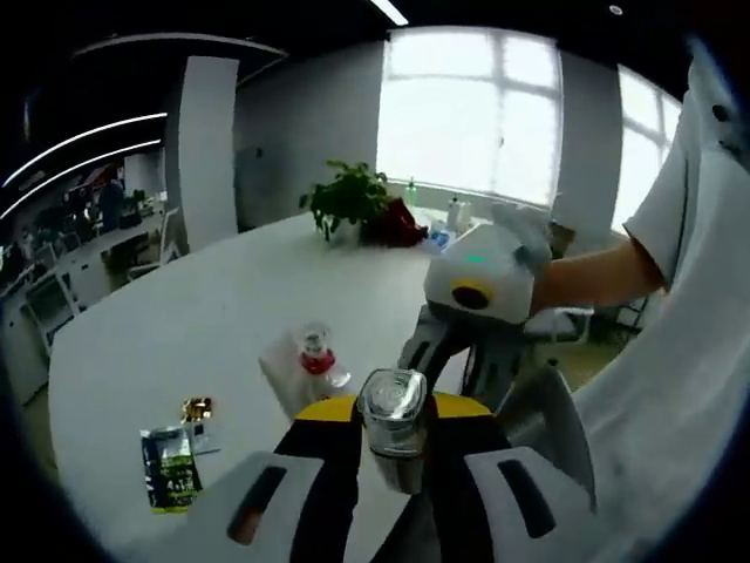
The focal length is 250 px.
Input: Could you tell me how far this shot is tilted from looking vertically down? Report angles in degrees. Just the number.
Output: 62
